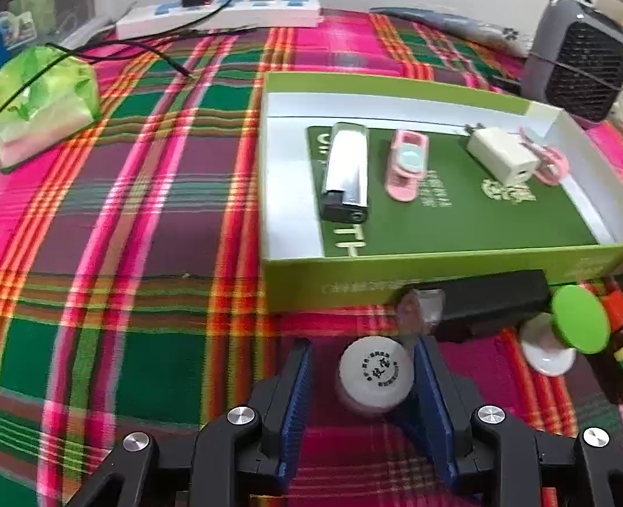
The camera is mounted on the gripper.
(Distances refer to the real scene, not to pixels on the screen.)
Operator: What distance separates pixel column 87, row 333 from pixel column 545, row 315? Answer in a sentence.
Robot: The 3D distance between pixel column 87, row 333 and pixel column 545, row 315 comes to 20.8 cm.
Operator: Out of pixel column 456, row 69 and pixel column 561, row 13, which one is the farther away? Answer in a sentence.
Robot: Of pixel column 456, row 69 and pixel column 561, row 13, the one farther from the camera is pixel column 456, row 69.
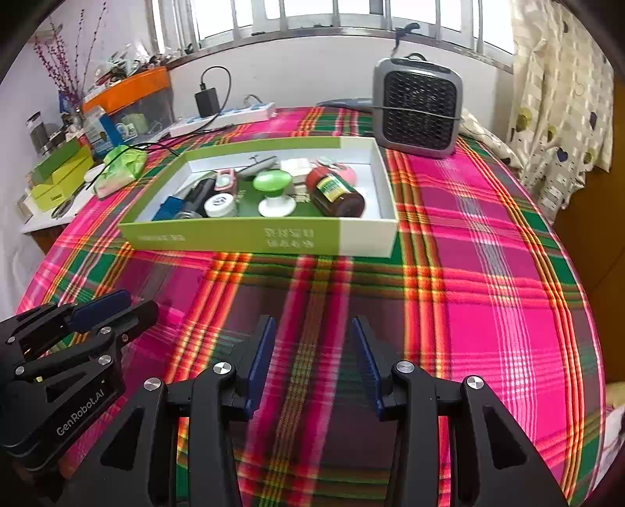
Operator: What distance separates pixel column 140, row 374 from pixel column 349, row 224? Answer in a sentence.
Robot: The 3D distance between pixel column 140, row 374 and pixel column 349, row 224 comes to 17.3 cm.
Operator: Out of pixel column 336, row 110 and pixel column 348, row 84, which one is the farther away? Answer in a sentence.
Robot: Of pixel column 336, row 110 and pixel column 348, row 84, the one farther from the camera is pixel column 348, row 84.
